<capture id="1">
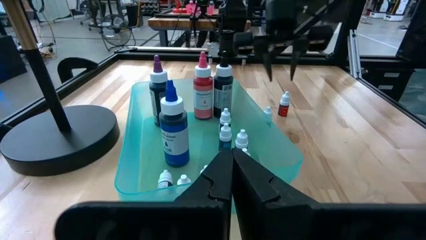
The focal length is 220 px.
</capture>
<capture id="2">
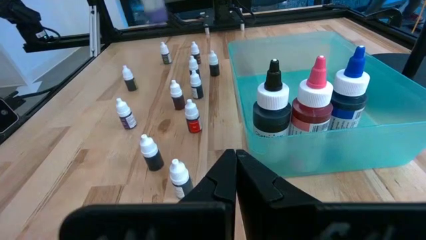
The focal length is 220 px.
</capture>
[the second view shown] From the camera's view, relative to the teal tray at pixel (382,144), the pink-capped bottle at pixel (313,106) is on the left.
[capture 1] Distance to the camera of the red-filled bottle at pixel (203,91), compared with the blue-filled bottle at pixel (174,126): farther.
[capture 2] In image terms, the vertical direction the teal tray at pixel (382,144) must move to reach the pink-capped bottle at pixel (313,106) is up.
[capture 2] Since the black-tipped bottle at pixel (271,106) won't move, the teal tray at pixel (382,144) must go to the left in the image to meet it.
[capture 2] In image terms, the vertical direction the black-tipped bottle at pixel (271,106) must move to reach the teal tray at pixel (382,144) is down.
